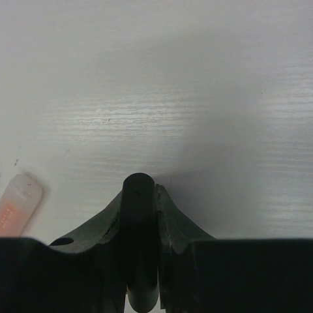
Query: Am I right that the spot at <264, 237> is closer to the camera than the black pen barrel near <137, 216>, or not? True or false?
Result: false
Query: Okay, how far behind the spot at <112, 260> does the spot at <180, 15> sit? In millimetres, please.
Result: 56
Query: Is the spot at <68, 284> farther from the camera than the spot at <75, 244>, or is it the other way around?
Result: spot at <75, 244>
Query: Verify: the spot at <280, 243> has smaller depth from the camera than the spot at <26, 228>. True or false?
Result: true
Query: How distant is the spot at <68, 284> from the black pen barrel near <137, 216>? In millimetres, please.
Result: 52
